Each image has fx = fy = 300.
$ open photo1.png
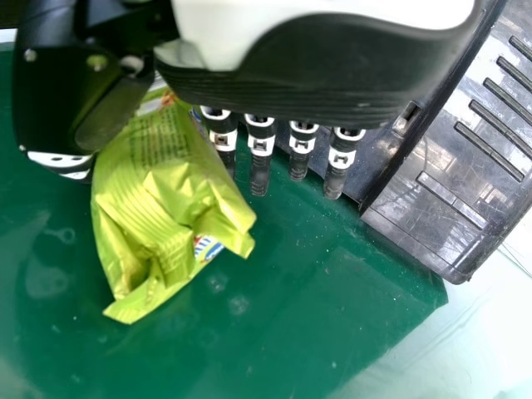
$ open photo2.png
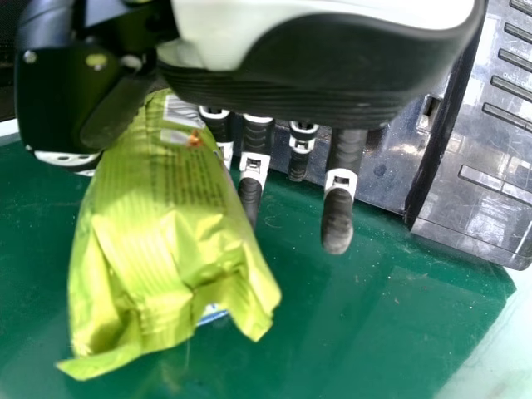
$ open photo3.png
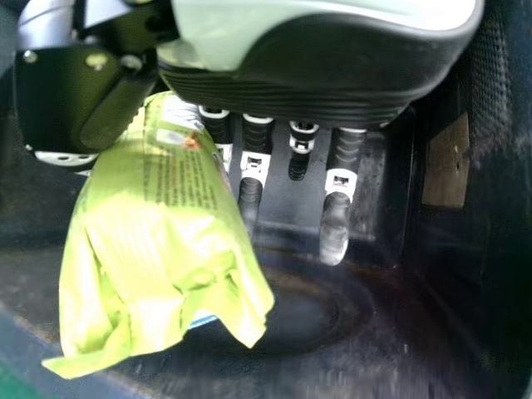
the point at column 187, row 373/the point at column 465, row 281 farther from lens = The point at column 465, row 281.
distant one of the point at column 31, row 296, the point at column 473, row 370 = The point at column 31, row 296.
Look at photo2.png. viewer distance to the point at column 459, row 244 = 17 centimeters.
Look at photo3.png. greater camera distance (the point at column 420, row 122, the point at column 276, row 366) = The point at column 420, row 122.
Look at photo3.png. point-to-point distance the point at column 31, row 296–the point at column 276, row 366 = 13 centimeters.
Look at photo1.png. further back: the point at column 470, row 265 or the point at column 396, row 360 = The point at column 470, row 265.
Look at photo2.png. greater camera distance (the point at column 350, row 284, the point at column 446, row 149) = The point at column 446, row 149.
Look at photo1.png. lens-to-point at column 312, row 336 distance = 12 centimeters.
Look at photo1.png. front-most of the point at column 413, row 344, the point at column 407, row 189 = The point at column 413, row 344.
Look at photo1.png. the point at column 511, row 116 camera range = 16 centimeters.
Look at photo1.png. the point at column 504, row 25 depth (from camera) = 15 centimeters.
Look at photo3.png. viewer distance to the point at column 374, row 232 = 35 centimeters.
